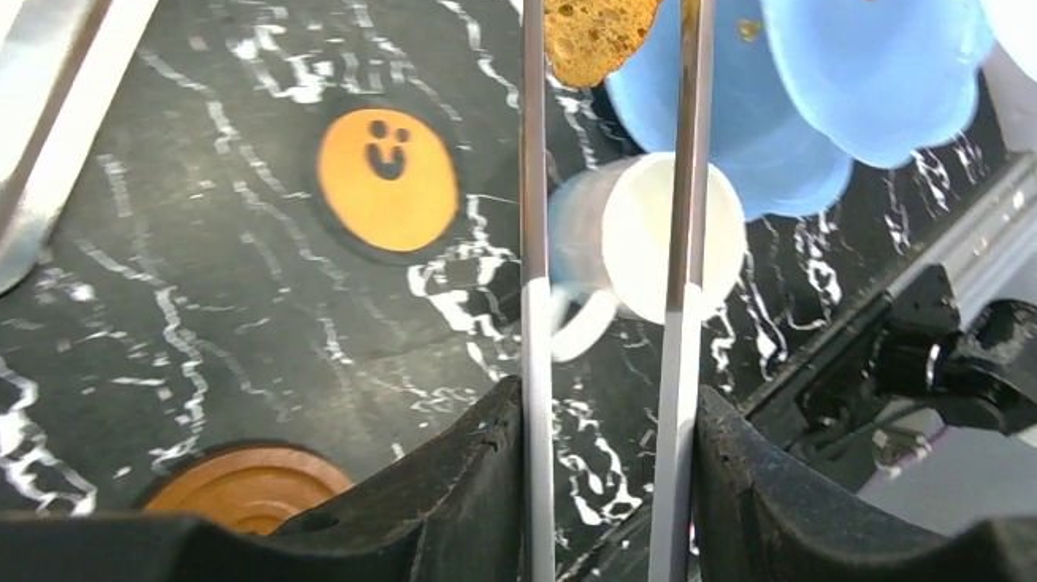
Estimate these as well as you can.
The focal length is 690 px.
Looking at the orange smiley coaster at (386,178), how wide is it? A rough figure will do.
That'd be about 7 centimetres.

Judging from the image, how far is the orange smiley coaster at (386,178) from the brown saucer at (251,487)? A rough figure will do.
~17 centimetres

